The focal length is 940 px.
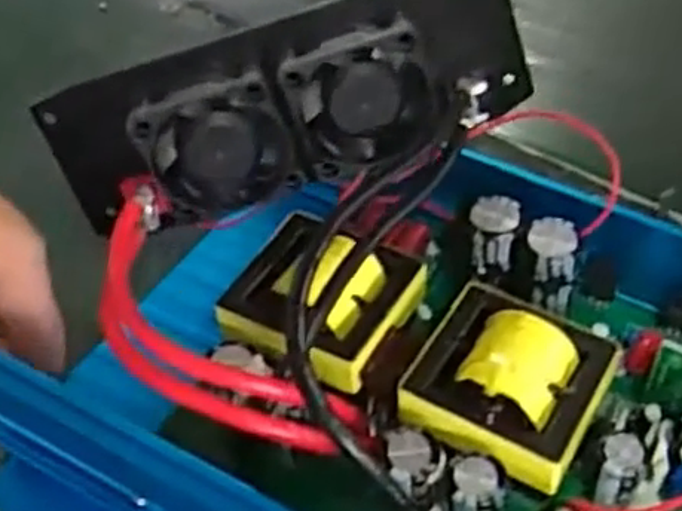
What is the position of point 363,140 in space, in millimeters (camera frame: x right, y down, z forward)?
(6, -33, 270)

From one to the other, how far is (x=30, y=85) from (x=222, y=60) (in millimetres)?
211

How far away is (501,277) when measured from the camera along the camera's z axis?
27.0 cm

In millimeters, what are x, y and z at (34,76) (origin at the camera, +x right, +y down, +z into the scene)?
(-140, -82, 437)

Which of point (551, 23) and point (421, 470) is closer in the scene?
point (421, 470)

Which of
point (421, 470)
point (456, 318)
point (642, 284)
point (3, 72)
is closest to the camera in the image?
point (421, 470)

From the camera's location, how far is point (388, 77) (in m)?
0.26

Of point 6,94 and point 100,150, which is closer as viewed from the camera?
point 100,150

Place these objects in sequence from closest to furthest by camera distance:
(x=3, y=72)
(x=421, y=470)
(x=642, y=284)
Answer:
(x=421, y=470) → (x=642, y=284) → (x=3, y=72)

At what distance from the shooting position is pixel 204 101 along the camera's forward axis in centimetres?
25.7

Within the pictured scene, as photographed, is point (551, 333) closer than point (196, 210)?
Yes

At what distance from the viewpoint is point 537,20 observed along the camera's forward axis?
1.481ft

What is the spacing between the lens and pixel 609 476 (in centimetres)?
23.2

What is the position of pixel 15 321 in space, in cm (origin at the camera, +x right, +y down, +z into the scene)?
(-9.1, 1.8, 27.2)

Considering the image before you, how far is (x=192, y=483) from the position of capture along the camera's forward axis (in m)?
0.23

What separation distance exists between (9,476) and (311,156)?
0.418 feet

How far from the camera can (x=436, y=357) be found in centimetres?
25.1

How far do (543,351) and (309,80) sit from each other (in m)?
0.10

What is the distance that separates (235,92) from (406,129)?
0.165ft

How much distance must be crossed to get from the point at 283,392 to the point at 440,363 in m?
0.04

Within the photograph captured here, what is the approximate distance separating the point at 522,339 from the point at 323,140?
0.261 ft

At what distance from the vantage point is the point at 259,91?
25.5cm

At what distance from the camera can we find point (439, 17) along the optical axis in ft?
0.86
